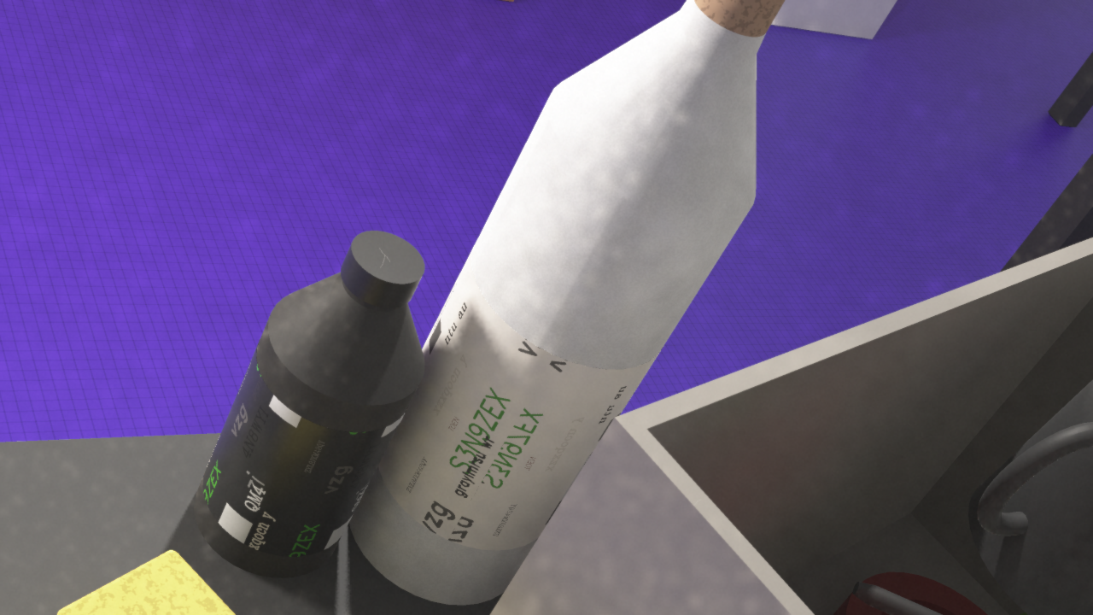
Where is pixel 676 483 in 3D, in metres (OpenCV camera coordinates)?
(0.040, 0.053, 0.470)

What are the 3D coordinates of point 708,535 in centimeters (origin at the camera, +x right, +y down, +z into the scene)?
(4.9, 6.8, 46.4)

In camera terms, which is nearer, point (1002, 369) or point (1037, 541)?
point (1037, 541)

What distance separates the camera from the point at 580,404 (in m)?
0.618

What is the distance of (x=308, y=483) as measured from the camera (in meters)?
0.627

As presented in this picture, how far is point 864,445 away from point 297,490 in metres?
0.251

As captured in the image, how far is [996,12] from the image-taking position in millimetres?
3438

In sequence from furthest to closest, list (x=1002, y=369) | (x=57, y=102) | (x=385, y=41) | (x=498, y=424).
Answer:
(x=385, y=41) > (x=57, y=102) > (x=1002, y=369) > (x=498, y=424)

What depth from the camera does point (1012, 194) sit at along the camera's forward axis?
2769mm

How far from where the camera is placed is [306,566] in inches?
26.31

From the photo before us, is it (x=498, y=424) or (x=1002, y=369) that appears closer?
(x=498, y=424)

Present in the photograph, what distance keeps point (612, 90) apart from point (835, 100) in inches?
89.30

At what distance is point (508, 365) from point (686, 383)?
1.360 m

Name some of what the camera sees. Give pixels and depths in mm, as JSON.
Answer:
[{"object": "bottle", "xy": [315, 412], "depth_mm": 603}]

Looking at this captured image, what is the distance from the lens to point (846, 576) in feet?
2.678

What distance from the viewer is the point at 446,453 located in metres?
0.643

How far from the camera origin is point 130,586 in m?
0.582

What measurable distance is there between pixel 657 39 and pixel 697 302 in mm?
1554
